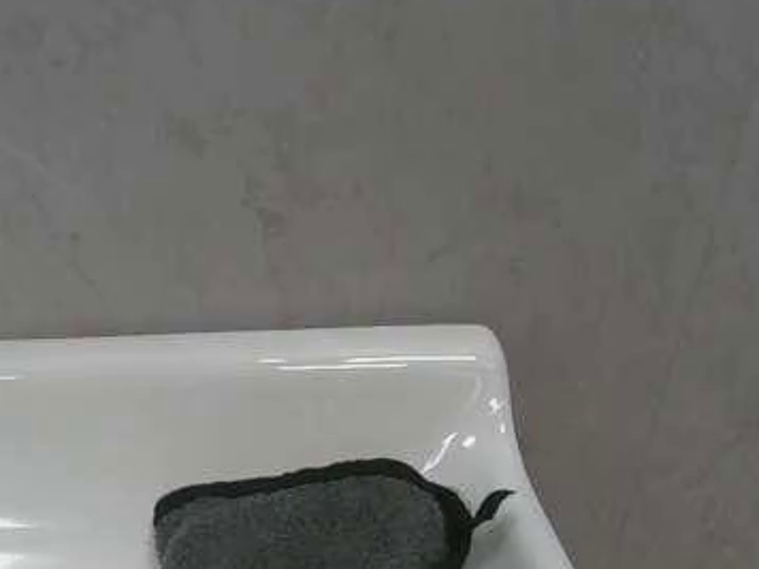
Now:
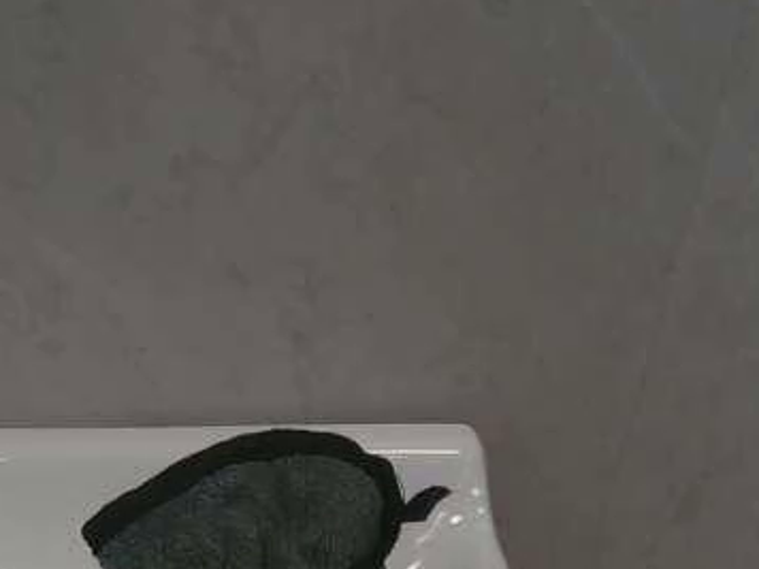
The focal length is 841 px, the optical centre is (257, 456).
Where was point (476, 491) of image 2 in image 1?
[495, 403]
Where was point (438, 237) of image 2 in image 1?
[444, 77]
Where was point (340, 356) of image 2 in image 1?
[323, 242]
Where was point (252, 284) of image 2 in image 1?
[208, 148]
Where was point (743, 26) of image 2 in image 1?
out of view
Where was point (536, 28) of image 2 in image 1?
out of view
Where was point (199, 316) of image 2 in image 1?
[143, 192]
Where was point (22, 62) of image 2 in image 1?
out of view
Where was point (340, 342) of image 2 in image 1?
[322, 222]
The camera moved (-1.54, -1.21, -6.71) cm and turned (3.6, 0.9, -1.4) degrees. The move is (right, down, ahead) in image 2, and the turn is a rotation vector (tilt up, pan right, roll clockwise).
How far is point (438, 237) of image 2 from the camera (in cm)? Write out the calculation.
Match in image 1: (444, 77)
Lens distortion: small
Corrected for the turn = (444, 77) rotated by (-3.6, -0.9, 1.4) degrees = (434, 144)
Disparity in y = 144 - 237 = -93 px
Pixels from centre = 144 - 456 = -312 px
Depth = (focal length × move down - pixels from centre × move ahead) / disparity = (841 × (-1.21) - (-312) × (-6.71)) / (-93) = (-1017.61 - 2093.52) / (-93) = -3111.13 / (-93) = 33.5 cm
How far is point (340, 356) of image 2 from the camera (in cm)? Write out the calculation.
Match in image 1: (323, 242)
Lens distortion: small
Corrected for the turn = (323, 242) rotated by (-3.6, -0.9, 1.4) degrees = (313, 299)
Disparity in y = 299 - 356 = -57 px
Pixels from centre = 299 - 456 = -157 px
Depth = (focal length × move down - pixels from centre × move ahead) / disparity = (841 × (-1.21) - (-157) × (-6.71)) / (-57) = (-1017.61 - 1053.47) / (-57) = -2071.08 / (-57) = 36.3 cm
